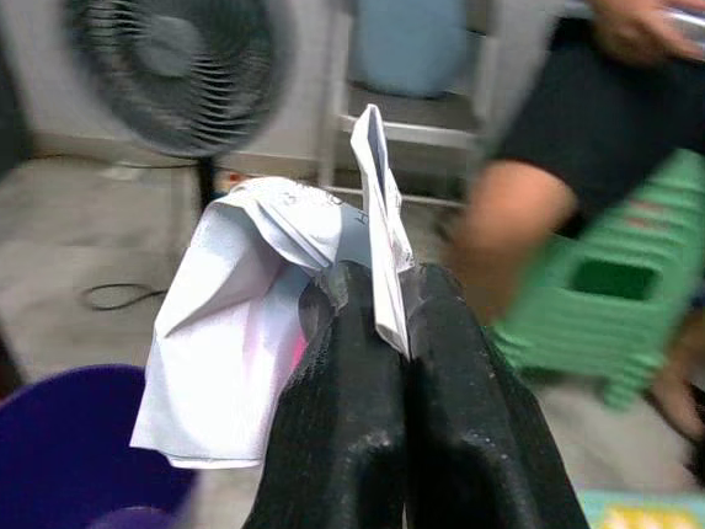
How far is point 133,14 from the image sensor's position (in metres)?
0.534

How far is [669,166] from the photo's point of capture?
792 mm

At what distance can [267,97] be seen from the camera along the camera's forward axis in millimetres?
569

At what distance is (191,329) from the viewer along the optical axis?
0.344 ft

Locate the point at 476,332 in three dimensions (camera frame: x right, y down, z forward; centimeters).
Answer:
(1.7, 1.0, 7.0)

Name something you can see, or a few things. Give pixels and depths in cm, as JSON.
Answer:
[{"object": "crumpled white paper", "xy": [231, 329], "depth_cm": 11.1}]

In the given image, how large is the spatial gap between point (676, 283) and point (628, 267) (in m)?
0.091

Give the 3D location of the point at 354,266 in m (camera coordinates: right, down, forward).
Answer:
(0.000, 0.000, 0.091)

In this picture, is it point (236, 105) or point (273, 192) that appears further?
point (236, 105)

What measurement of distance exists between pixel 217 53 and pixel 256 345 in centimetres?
52.1

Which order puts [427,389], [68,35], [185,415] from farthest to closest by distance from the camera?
[68,35], [185,415], [427,389]

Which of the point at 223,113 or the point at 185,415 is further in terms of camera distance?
the point at 223,113

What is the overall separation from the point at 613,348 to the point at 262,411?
984 millimetres

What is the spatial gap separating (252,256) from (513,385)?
0.065 meters

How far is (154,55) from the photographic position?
0.543 m

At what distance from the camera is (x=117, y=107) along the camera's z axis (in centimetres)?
57.9

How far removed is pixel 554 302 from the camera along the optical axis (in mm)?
867

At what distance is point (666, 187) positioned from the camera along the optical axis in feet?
2.638
